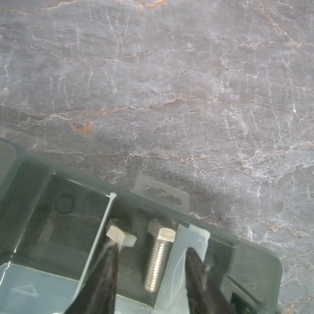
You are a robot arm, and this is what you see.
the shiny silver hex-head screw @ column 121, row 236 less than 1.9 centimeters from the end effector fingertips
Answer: No
